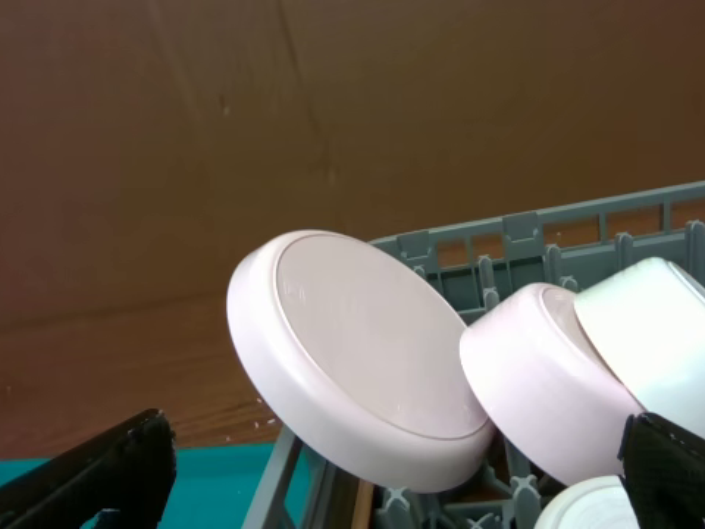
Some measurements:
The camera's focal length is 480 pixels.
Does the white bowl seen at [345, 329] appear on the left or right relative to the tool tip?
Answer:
left
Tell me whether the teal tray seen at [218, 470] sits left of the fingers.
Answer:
Yes
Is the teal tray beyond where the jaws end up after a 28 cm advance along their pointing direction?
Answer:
No
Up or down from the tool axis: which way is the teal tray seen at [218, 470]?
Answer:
Down
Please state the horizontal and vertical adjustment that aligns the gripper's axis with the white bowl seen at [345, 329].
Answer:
2.9 cm left, then 6.6 cm down
